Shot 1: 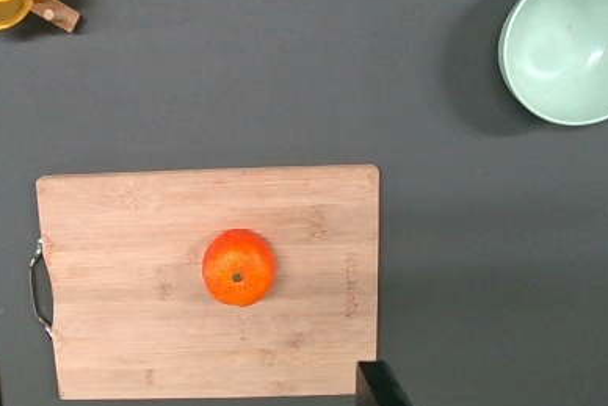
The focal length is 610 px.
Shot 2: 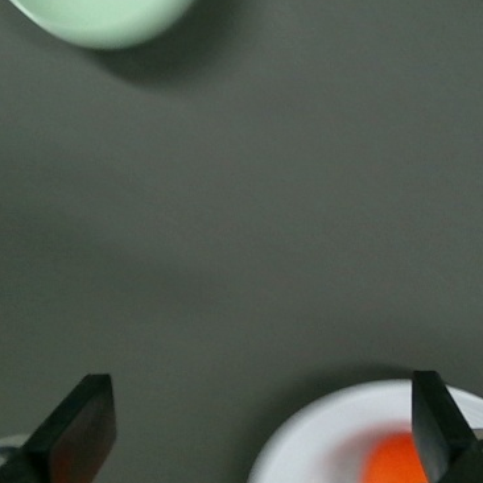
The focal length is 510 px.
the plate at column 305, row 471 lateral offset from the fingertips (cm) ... right 1.6
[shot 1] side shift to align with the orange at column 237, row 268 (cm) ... right 2.5
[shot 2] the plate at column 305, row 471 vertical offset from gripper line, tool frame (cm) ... down 15.0
